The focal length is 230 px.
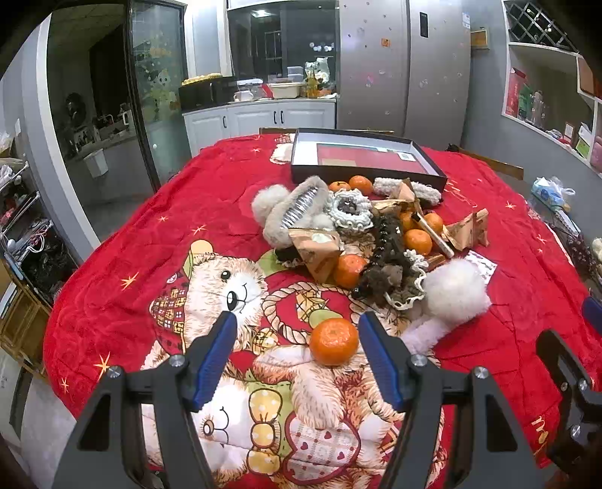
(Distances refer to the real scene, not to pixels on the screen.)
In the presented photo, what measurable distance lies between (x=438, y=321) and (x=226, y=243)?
0.252m

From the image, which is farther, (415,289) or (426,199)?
(426,199)

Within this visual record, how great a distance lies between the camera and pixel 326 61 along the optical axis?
139.4cm

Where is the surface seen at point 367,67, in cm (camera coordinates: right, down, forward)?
(41.0, -109.8, 99.4)

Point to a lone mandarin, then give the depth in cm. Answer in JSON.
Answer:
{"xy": [333, 342], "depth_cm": 16.3}

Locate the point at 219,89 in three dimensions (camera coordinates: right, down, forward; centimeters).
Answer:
(-64.0, -132.4, 144.5)

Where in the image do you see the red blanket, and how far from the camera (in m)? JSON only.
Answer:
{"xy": [150, 225], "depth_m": 0.316}

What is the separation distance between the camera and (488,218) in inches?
12.74

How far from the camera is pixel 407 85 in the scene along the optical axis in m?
1.022

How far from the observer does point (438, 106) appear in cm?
105.8

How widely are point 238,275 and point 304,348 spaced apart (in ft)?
0.358

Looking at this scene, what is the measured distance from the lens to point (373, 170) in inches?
14.59

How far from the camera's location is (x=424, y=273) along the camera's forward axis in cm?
18.5

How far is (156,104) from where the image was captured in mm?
1415

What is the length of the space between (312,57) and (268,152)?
1812 millimetres

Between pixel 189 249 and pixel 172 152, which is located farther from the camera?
pixel 172 152

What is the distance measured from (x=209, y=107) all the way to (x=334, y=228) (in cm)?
191.8

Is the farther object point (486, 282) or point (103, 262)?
point (103, 262)

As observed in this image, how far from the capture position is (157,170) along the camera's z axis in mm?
1618
